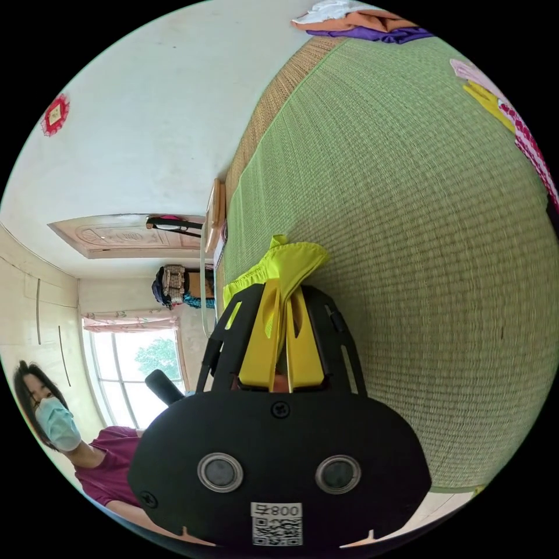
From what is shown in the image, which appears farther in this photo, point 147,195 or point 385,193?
point 147,195

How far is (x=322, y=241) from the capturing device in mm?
261

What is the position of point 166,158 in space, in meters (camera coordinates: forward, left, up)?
(0.678, 0.728, 0.787)

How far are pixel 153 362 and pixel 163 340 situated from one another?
0.629 m

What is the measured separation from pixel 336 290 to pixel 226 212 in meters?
0.957

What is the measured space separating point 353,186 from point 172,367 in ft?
14.337

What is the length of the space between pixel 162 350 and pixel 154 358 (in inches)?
11.65

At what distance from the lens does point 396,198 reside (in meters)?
0.148

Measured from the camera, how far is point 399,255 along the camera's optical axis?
15.3 cm

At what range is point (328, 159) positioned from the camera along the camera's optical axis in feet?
0.769

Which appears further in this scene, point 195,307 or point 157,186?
point 195,307

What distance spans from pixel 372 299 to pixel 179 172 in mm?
1299

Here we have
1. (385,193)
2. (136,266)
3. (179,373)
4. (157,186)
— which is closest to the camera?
(385,193)

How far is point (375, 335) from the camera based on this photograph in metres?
0.178

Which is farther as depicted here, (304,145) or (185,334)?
(185,334)

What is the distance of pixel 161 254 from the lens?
2.106 metres

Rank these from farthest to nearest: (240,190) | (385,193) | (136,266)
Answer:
1. (136,266)
2. (240,190)
3. (385,193)

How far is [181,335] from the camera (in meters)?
3.032

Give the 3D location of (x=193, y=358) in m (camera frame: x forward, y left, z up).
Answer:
(3.067, 1.990, -1.623)

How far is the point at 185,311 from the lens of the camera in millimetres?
3139

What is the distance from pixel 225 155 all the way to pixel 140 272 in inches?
117.80

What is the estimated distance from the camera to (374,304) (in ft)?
0.600

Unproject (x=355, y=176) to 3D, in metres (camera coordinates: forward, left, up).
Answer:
(0.194, -0.106, 0.157)
